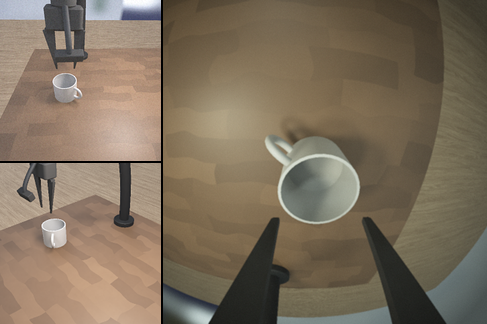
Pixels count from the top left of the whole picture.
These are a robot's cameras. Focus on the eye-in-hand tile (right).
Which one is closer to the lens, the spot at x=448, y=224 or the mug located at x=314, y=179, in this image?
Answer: the mug located at x=314, y=179
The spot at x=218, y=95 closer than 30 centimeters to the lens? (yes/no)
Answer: yes
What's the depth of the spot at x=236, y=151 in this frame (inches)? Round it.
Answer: 9 inches
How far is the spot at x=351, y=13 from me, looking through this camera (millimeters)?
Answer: 168 millimeters
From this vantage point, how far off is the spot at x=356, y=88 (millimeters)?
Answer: 214 millimeters
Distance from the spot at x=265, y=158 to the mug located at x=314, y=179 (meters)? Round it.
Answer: 0.08 meters
